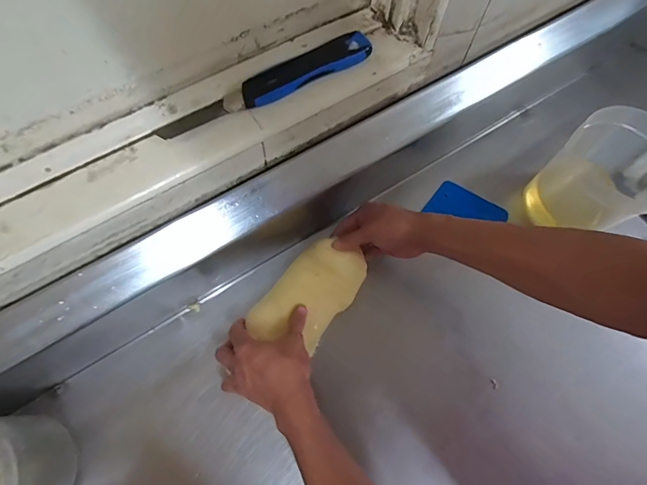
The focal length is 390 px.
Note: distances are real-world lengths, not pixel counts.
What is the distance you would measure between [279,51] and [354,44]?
0.264ft

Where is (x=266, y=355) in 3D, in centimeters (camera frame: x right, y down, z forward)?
(-6.1, 12.2, 41.7)

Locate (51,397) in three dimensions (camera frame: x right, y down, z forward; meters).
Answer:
(-0.329, 0.188, 0.476)

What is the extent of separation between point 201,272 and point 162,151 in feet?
0.621

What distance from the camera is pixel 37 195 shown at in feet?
1.160

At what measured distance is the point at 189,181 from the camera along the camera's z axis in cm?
38.3

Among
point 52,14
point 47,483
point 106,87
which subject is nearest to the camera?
point 52,14

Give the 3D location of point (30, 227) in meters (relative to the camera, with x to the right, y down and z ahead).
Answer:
(-0.258, -0.013, 0.347)

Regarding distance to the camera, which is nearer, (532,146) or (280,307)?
(280,307)

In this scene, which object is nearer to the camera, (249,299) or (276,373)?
(276,373)

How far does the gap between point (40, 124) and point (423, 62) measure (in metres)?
0.387

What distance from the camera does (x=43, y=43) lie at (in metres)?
0.282

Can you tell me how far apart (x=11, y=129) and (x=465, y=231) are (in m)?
0.431

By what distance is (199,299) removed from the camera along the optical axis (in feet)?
1.752

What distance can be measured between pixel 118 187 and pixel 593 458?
65.7 cm

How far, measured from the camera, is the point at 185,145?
37.6 centimetres

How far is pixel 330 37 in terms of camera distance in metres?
0.419

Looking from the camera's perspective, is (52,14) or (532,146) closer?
(52,14)

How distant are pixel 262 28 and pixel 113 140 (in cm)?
17.9

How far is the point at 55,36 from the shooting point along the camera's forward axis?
28.3cm

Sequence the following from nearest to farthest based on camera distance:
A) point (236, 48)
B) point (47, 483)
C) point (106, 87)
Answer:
1. point (106, 87)
2. point (236, 48)
3. point (47, 483)

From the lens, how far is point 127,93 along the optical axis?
13.91 inches

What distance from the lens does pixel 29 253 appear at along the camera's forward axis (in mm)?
341
